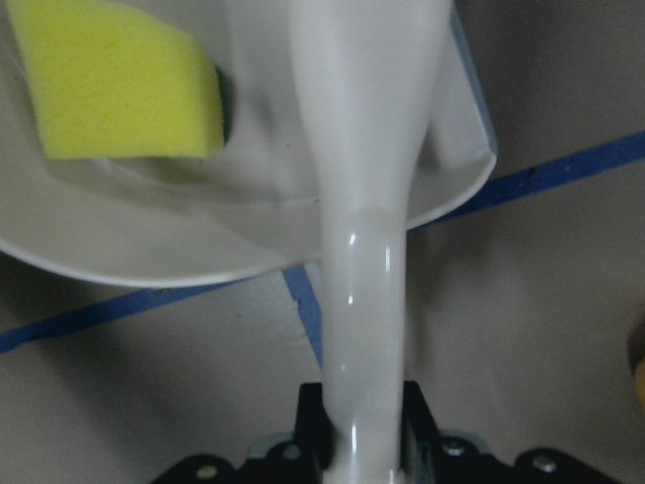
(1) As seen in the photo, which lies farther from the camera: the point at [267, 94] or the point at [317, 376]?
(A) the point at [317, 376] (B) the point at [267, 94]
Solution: A
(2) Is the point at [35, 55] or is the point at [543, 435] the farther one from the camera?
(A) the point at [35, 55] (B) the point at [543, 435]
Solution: B
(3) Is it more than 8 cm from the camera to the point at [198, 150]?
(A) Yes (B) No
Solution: A
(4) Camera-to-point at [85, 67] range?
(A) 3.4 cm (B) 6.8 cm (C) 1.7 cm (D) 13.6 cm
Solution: D
